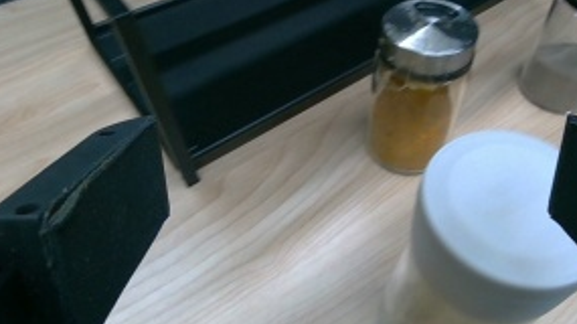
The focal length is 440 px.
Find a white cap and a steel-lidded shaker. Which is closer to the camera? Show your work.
White cap: pixel (501, 260), depth ≈ 11.9 cm
Steel-lidded shaker: pixel (430, 29), depth ≈ 24.3 cm
Comparison: 11.9 < 24.3
Answer: white cap
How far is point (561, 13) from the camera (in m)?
0.301
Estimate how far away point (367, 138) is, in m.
0.328
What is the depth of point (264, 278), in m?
0.252
